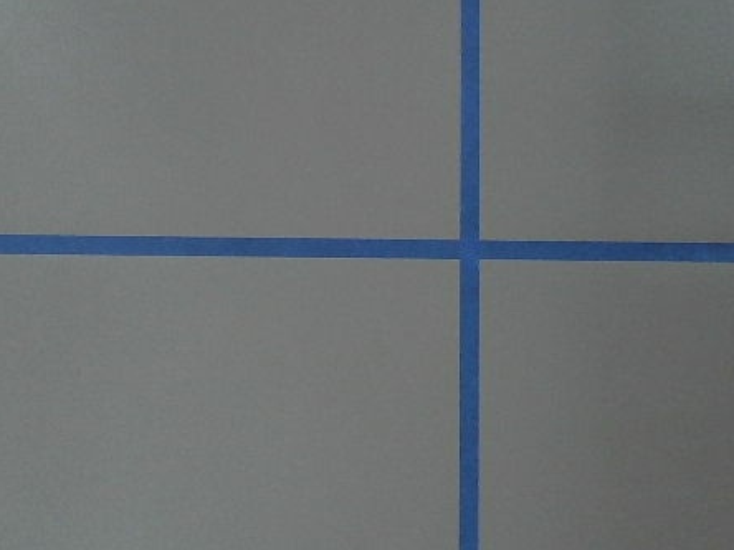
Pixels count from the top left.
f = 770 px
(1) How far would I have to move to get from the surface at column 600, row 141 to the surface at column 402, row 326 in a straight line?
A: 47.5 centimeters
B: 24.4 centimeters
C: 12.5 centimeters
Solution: C
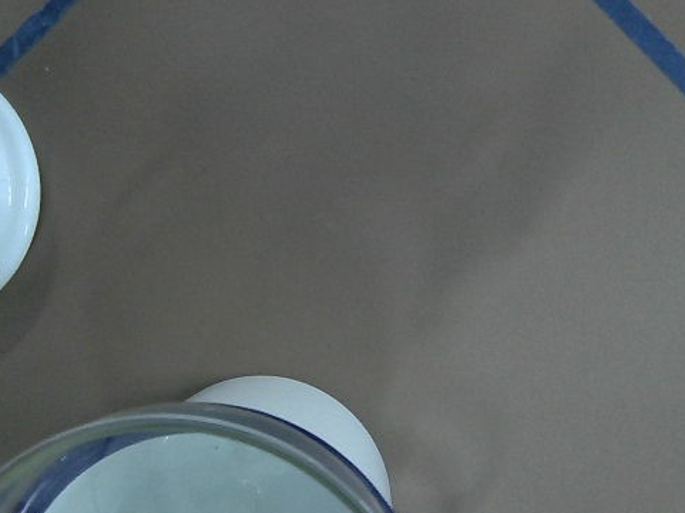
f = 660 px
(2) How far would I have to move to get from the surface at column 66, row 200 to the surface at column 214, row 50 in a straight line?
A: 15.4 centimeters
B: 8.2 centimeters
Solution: B
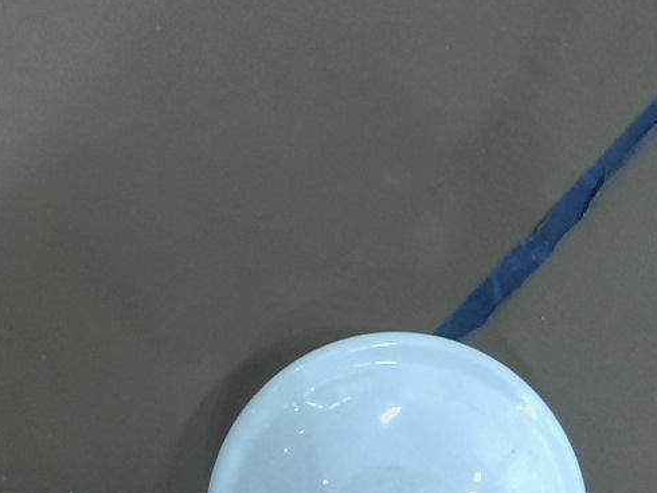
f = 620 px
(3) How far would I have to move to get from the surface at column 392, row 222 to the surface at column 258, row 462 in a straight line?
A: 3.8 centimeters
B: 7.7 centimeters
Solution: B
